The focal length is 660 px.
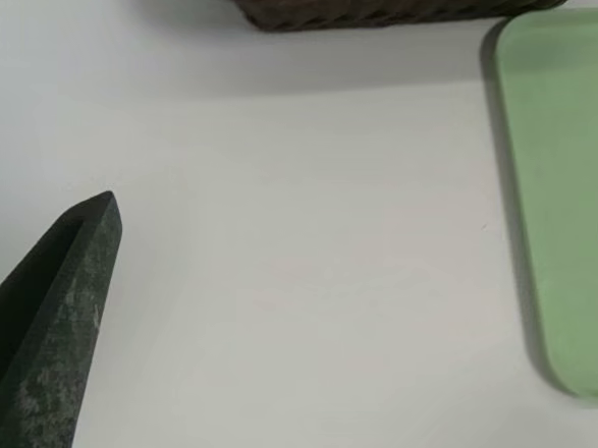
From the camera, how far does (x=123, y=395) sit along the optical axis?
15.76 inches

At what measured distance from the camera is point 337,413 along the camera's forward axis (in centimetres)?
39.2

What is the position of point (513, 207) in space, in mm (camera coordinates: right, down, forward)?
(142, -11, 428)

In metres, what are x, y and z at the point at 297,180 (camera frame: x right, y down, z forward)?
(0.000, -0.029, 0.440)

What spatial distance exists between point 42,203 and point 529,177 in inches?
12.76

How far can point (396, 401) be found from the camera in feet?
1.289

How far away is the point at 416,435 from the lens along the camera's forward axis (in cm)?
38.7

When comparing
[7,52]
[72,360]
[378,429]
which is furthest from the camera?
[7,52]

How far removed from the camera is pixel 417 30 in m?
0.472

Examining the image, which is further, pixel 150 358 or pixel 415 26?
pixel 415 26

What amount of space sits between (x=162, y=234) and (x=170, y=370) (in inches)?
3.45

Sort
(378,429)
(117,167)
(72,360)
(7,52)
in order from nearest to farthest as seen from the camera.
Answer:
(72,360) < (378,429) < (117,167) < (7,52)

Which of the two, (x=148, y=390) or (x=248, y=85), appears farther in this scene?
(x=248, y=85)

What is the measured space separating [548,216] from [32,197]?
13.44 inches

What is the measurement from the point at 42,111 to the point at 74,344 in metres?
0.405

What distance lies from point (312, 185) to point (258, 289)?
7.8cm

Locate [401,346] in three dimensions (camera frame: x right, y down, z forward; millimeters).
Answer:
(64, 76, 403)

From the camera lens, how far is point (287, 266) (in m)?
0.422

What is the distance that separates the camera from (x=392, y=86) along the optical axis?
459 mm

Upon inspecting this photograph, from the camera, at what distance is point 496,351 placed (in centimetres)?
40.0

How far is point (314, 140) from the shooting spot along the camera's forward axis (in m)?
0.448

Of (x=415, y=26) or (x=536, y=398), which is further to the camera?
(x=415, y=26)

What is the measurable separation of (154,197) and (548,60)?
0.289m
